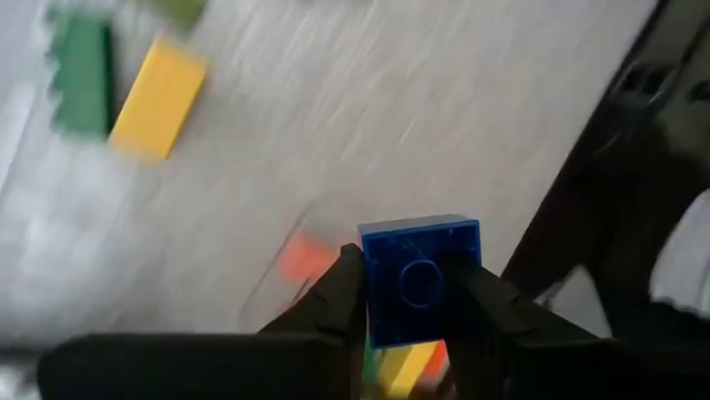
Is the distance from the camera to point <1, 131> greater than the distance to point <511, 41>?
Answer:
No.
Looking at this photo, would you say point <356, 276> is nearer to the camera than point <49, 195>?
Answer:
Yes.
What distance is point <294, 246> from the camera at in m?
Answer:
0.297
Do you think point <374, 373> or point <489, 25> is closer to the camera?
Answer:
point <489, 25>
Can you estimate how far point <49, 195> is from point <1, 131> in m?
Answer:
0.040
